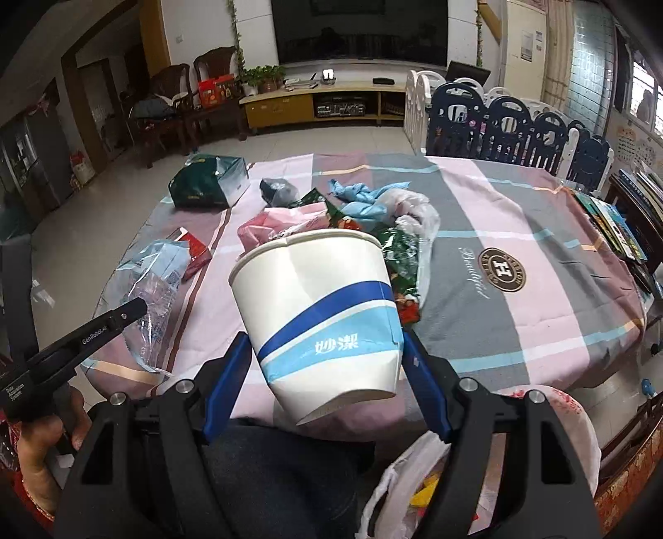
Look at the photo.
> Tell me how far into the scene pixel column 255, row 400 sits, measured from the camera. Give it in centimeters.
21.7cm
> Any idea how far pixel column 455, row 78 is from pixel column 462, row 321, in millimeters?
2678mm
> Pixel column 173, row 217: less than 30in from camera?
yes
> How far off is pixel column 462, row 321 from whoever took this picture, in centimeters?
26.2cm
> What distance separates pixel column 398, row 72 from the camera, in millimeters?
1902mm
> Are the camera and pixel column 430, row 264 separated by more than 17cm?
yes
